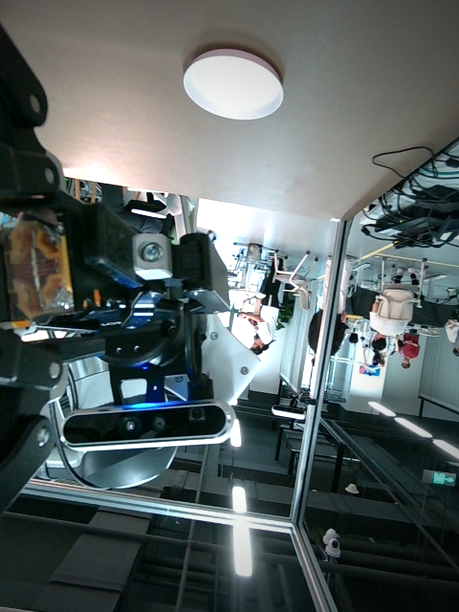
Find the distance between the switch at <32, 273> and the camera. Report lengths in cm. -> Around 12.4 cm.
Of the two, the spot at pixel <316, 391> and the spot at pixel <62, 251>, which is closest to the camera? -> Looks like the spot at pixel <62, 251>.
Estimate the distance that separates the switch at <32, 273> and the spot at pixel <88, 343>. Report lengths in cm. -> Straight line: 3.4 cm.
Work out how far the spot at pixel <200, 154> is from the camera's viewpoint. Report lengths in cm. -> Roughly 102.9 cm.
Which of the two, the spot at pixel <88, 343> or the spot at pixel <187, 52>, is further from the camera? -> The farther one is the spot at pixel <187, 52>.
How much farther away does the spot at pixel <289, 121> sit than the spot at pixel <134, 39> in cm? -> by 17.4 cm
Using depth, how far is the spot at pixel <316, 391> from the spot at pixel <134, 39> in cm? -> Estimated: 117.2 cm.
